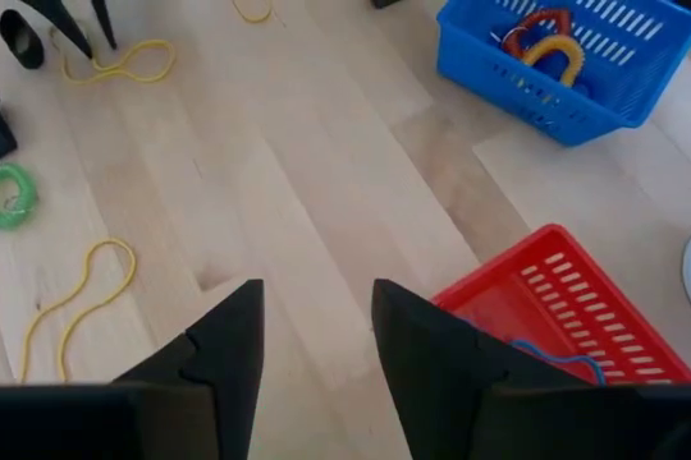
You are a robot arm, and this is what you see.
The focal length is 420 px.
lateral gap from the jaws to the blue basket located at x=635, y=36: 0.259 m to the right
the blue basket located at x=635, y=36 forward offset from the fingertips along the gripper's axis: 0.255 m
